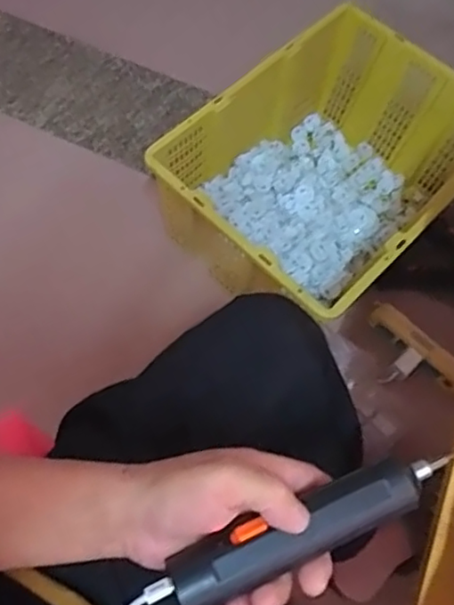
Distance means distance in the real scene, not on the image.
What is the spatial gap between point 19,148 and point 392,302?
740mm

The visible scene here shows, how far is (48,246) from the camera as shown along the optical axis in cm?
114.4

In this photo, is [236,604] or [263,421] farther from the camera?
[263,421]

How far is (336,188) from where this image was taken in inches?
41.98

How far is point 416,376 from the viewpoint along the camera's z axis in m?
0.983

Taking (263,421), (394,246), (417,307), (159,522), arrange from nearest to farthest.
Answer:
(159,522)
(263,421)
(394,246)
(417,307)

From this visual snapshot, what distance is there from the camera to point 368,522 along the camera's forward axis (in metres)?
0.395

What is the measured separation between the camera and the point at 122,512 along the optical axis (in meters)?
0.377

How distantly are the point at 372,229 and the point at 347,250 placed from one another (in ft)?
0.289

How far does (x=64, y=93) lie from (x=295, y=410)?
893 millimetres

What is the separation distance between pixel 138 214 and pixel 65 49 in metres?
0.465

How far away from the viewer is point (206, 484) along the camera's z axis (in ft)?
1.203

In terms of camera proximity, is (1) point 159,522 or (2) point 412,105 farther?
(2) point 412,105

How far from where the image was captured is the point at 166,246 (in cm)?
106.1

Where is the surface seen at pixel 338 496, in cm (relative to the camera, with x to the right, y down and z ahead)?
(6.7, 11.6, 39.7)

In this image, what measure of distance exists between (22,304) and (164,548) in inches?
33.58

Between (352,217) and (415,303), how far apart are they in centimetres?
17.3

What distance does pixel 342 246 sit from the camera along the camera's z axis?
1.008 meters

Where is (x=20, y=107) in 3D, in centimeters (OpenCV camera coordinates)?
(-42.0, -39.9, 118.5)

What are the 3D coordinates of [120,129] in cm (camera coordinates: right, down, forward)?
(-21.2, -34.5, 117.5)

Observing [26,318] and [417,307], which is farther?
[26,318]

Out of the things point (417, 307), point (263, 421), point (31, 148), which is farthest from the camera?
point (31, 148)

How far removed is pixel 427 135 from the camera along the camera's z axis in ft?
3.515
